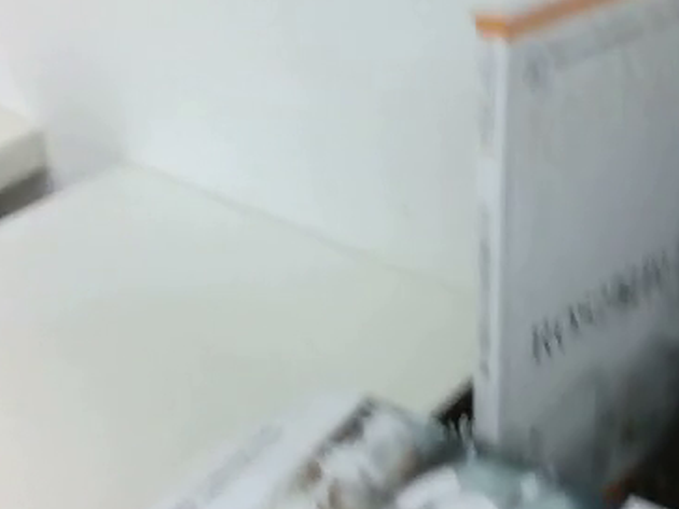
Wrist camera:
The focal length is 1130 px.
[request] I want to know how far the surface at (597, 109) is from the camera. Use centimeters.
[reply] Roughly 40.3 centimeters.
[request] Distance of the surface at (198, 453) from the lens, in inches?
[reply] It's about 23.0 inches away.
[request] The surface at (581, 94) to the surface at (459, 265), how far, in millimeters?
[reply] 331 millimeters
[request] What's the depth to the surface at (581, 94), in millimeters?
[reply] Its depth is about 390 millimeters.
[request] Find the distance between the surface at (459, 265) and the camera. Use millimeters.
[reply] The surface at (459, 265) sits about 716 millimeters away.
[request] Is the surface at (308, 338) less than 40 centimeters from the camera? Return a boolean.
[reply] False
